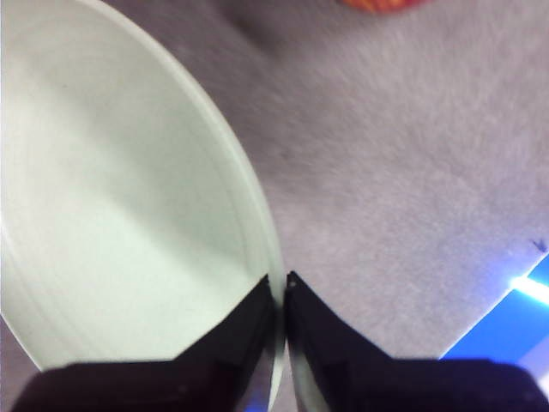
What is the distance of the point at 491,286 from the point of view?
0.215 m

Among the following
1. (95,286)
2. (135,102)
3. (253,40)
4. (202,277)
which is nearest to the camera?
(135,102)

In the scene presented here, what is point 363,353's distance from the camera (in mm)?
80

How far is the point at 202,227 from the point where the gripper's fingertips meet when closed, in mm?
50

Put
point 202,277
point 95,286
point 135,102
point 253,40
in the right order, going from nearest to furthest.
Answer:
1. point 135,102
2. point 202,277
3. point 95,286
4. point 253,40

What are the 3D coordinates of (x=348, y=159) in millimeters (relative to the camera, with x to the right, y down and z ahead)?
(38, -26, 215)

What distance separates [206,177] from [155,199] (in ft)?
0.105

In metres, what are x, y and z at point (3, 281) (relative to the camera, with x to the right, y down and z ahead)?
(-0.146, 0.039, 0.206)

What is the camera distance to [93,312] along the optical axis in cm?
19.6

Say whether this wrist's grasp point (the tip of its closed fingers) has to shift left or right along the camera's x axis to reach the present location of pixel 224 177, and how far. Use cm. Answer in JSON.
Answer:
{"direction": "left", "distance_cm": 2.1}

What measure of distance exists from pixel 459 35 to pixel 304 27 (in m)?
0.081

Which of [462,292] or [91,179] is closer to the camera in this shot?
[91,179]

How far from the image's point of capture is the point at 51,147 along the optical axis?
0.170m

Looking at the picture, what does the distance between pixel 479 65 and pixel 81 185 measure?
8.11 inches

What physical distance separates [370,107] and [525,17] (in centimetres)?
9.0

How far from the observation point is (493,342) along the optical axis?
220mm

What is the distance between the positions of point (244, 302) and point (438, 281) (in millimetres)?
149

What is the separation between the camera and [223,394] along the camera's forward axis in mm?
61

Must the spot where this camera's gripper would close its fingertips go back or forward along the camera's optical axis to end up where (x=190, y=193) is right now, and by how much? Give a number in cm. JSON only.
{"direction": "forward", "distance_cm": 2.7}

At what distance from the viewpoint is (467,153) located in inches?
8.25

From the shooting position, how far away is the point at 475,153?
0.686 ft

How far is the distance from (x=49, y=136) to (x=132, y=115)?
5.0cm

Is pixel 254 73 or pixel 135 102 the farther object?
pixel 254 73

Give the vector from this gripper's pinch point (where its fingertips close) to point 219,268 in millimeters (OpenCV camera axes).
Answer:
(-26, -4, 36)

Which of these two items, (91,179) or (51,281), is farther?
(51,281)

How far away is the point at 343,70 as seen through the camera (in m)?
0.212

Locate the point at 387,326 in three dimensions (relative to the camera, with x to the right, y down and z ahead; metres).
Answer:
(0.061, 0.068, 0.222)
